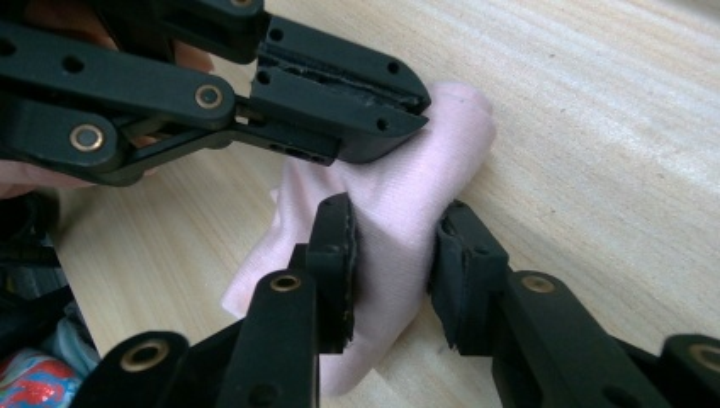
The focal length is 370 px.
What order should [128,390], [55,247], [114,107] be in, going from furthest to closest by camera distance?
[55,247] → [114,107] → [128,390]

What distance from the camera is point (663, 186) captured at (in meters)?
0.094

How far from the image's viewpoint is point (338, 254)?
0.068 m

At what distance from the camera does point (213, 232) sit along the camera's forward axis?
14.4 centimetres

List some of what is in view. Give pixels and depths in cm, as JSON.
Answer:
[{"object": "cloth", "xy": [408, 179], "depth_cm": 8.4}]

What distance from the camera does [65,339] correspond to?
21.6 centimetres

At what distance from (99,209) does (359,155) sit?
0.483 feet

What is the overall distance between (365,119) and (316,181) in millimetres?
27

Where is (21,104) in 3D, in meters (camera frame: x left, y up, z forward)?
(0.060, 0.017, 0.065)

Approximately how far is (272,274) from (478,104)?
0.194 ft

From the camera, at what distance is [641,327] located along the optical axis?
0.300 ft

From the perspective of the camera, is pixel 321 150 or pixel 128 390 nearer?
pixel 128 390

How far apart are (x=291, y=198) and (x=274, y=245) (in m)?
0.015

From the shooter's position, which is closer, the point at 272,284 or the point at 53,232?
the point at 272,284

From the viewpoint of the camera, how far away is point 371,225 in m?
0.087

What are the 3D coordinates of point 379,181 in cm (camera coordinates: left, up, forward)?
(-0.5, 0.5, 8.9)

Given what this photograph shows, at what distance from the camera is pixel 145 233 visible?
0.158 meters

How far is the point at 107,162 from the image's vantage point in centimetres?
7.0
